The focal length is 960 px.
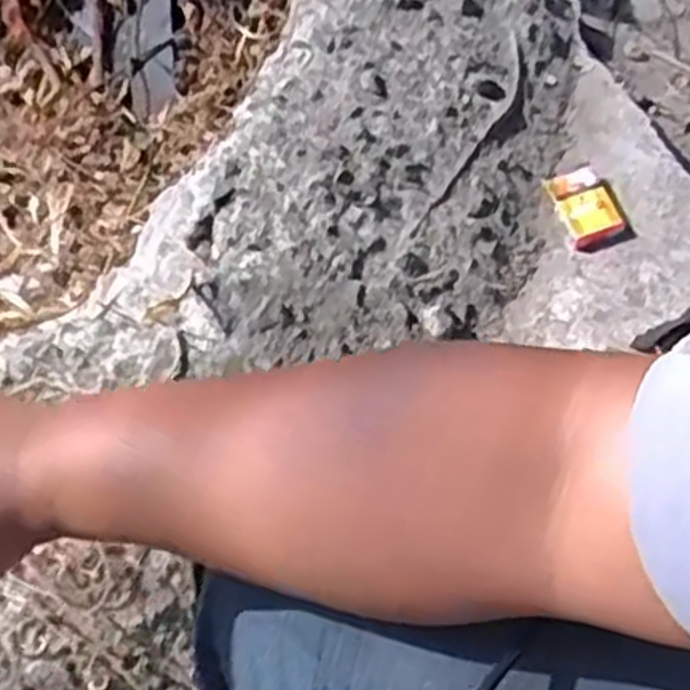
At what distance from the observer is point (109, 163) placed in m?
1.10

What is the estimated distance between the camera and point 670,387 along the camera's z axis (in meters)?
0.33

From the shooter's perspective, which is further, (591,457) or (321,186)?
(321,186)

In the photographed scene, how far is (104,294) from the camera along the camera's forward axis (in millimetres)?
918

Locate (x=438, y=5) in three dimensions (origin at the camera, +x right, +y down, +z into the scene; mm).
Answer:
(101, -357, 1051)

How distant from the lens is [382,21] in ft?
3.35

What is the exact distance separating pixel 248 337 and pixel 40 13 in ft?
2.00

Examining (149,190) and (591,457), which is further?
(149,190)

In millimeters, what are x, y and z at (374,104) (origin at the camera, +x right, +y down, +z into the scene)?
(30, -231, 959)

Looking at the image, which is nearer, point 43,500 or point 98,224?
point 43,500

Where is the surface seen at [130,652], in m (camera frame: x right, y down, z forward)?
(-0.165, 0.237, 0.738)

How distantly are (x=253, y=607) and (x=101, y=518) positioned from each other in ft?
0.28

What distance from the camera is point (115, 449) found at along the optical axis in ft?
1.25

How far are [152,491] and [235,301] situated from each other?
481mm

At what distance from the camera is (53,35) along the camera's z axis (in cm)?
122.3

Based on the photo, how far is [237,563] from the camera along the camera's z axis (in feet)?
1.23

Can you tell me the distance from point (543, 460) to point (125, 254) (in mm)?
779

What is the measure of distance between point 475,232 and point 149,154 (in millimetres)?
396

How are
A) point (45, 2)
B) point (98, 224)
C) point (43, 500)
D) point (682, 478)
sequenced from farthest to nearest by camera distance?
1. point (45, 2)
2. point (98, 224)
3. point (43, 500)
4. point (682, 478)

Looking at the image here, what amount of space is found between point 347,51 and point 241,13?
8.89 inches

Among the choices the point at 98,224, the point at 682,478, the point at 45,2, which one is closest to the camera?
the point at 682,478

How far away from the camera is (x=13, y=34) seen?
4.021 feet

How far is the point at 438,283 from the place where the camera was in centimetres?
89.8
